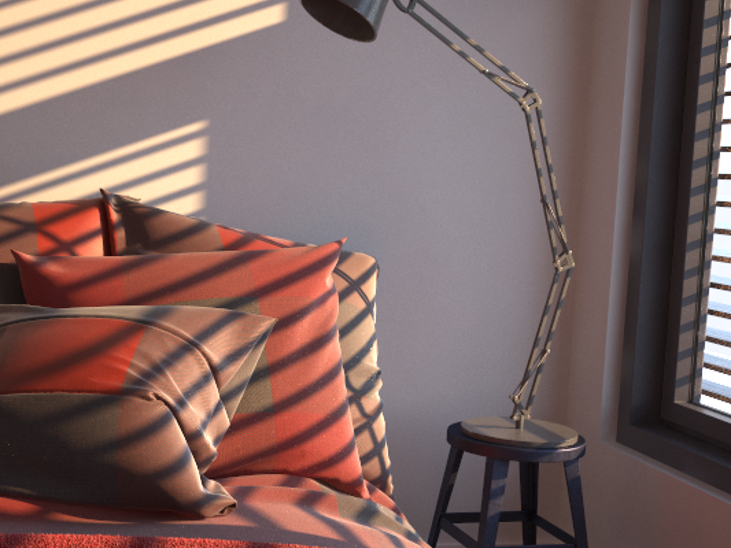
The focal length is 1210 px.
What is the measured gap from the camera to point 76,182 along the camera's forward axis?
3046 millimetres

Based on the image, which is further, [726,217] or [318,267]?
[726,217]

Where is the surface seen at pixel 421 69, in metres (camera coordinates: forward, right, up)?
(3.30, 0.15, 0.55)

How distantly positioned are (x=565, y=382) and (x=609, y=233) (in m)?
0.47

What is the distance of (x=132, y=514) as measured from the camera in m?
2.04

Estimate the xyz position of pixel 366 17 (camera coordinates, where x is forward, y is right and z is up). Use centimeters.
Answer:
(260, 0, 55)

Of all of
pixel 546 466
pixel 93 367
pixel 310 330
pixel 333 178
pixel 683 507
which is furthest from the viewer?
pixel 546 466

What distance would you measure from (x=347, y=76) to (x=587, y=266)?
854 mm

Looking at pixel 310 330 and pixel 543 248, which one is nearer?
pixel 310 330

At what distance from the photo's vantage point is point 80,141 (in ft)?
9.97

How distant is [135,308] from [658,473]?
1441mm

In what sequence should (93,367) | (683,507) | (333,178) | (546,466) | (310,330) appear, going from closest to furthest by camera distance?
(93,367), (310,330), (683,507), (333,178), (546,466)

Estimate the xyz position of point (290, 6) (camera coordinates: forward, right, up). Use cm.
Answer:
(317, -20, 70)

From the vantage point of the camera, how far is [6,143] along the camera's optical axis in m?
2.98

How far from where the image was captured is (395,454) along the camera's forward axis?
3.39 metres

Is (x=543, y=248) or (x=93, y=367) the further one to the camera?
(x=543, y=248)

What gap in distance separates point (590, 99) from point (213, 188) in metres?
1.09

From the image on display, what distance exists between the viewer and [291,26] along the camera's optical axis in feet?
10.4

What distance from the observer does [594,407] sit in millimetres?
3388

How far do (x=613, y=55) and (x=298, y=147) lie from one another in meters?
0.88

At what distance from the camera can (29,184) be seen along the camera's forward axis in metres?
3.01

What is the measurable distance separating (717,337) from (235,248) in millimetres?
1244

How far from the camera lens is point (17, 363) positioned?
7.03 ft
